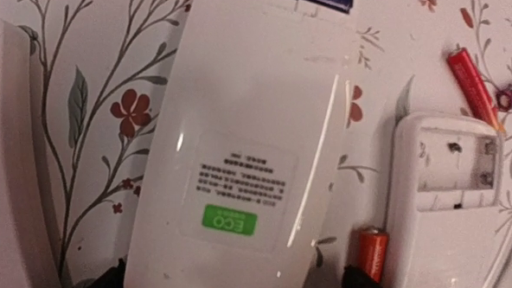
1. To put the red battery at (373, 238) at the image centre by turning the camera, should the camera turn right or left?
right
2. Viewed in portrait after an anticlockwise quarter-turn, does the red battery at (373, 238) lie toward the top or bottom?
top
